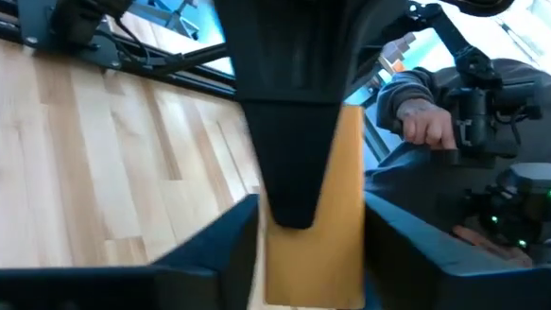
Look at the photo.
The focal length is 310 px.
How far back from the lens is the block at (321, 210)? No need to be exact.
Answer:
Maybe 0.09 m.
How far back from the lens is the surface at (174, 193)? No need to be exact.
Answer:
Maybe 0.46 m.
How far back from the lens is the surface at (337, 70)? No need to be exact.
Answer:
Maybe 0.08 m.
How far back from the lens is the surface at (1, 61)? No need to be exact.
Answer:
Maybe 0.39 m.
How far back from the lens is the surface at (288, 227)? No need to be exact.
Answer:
Maybe 0.09 m.
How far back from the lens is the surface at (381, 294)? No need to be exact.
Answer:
Maybe 0.09 m.
